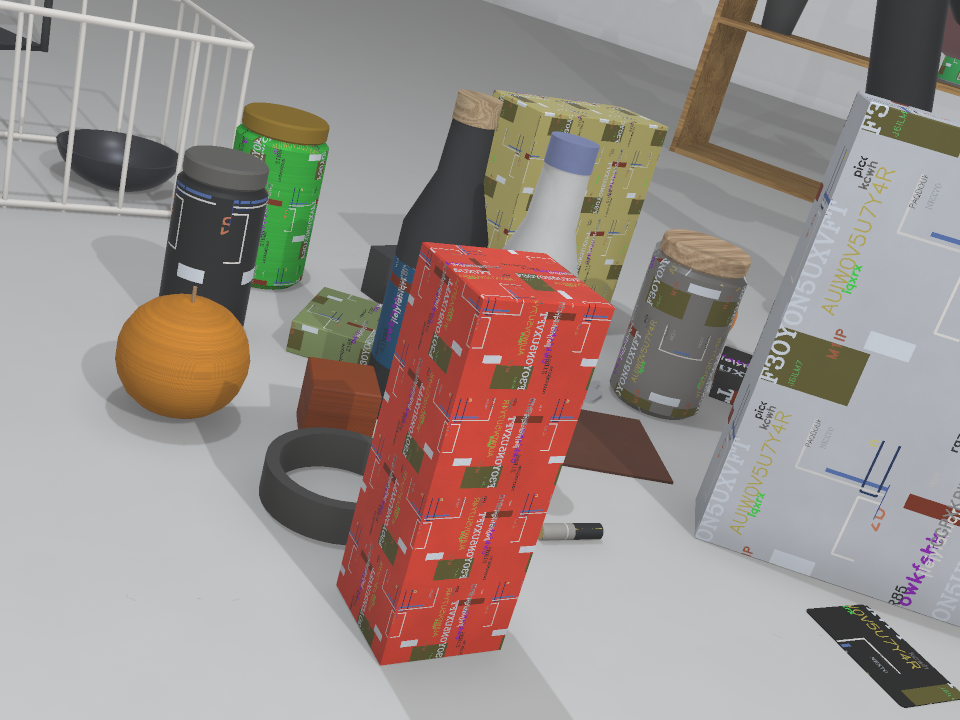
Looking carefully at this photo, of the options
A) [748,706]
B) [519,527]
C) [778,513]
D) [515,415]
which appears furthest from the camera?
[778,513]

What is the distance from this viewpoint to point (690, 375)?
860 millimetres

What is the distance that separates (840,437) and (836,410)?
19 mm

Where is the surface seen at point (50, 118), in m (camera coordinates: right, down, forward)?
(-0.488, -0.275, 1.204)

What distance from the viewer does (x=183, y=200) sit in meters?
0.741

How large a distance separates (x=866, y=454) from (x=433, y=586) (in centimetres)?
31.5

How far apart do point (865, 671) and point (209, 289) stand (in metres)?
0.500

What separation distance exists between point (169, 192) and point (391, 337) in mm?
462

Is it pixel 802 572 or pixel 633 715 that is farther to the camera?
pixel 802 572

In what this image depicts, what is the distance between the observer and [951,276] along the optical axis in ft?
2.034

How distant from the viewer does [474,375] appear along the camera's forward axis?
0.456m

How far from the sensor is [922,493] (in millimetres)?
668

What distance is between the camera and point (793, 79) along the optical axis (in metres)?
3.734

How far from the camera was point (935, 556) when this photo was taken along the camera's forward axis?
0.681 meters

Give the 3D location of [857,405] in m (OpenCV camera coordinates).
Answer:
(0.234, 0.028, 0.657)

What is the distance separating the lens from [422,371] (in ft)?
1.588
